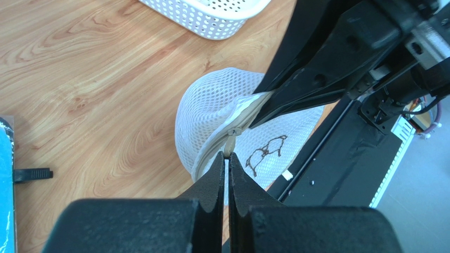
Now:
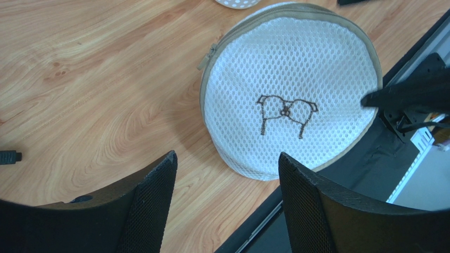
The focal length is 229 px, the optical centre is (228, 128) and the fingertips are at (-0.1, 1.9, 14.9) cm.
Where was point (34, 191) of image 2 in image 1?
[63, 202]
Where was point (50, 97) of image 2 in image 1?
[73, 125]
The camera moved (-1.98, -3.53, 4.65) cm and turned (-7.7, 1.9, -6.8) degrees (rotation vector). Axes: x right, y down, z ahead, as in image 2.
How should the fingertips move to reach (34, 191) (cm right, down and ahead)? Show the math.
In image 1: (63, 202)
Lens distortion: small
Corrected for the turn = (63, 202) rotated by (7.7, -1.9, 6.8) degrees = (50, 151)
Parallax in y = 151 - 191 = -40 px
Pixels from centre = 151 - 128 = 23 px
Depth = (focal length × move down - pixels from centre × move ahead) / parallax = (229 × (-3.53) - 23 × 4.65) / (-40) = (-808.37 - 106.95) / (-40) = -915.32 / (-40) = 22.9 cm
Right of the camera ≈ -19.7 cm
Down from the camera ≈ 6.4 cm
Offset = (right, down, depth) - fingertips = (-19.7, 6.4, 22.9) - (-0.1, 1.9, 14.9) = (-19.6, 4.5, 8.0) cm
Between the fingers? no
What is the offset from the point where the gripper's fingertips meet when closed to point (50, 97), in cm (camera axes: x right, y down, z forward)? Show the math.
In image 1: (73, 125)
Lens distortion: small
Corrected for the turn = (73, 125) rotated by (7.7, -1.9, 6.8) degrees = (62, 74)
Parallax in y = 74 - 97 = -23 px
Pixels from centre = 74 - 128 = -54 px
Depth = (focal length × move down - pixels from centre × move ahead) / parallax = (229 × (-3.53) - (-54) × 4.65) / (-23) = (-808.37 - (-251.1)) / (-23) = -557.27 / (-23) = 24.2 cm
Right of the camera ≈ -19.1 cm
Down from the camera ≈ -3.4 cm
Offset = (right, down, depth) - fingertips = (-19.1, -3.4, 24.2) - (-0.1, 1.9, 14.9) = (-19.0, -5.3, 9.3) cm
Between the fingers? no
